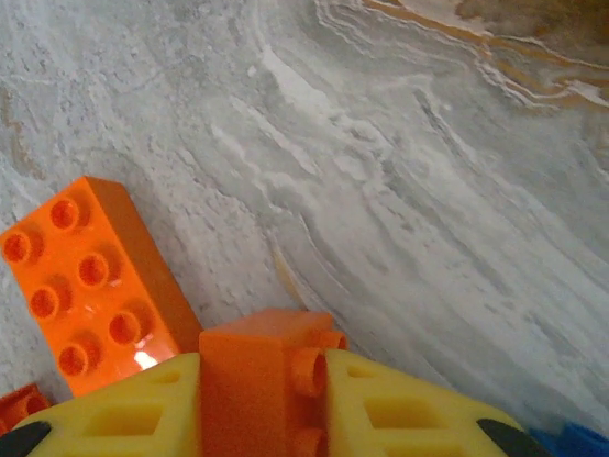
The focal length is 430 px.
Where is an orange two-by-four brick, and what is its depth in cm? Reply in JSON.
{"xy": [111, 311], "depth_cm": 10.6}
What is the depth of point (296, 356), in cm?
8.4
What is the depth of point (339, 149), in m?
0.115
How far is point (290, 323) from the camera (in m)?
0.096
